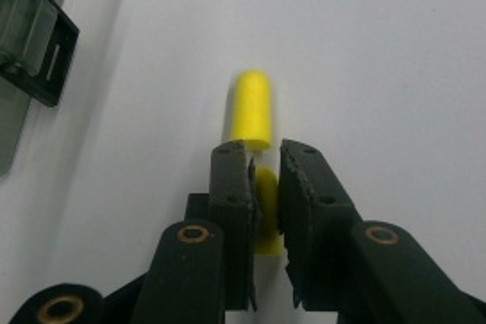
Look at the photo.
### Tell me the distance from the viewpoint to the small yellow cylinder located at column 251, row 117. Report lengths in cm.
11.5

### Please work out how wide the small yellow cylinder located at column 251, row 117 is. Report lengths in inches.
0.5

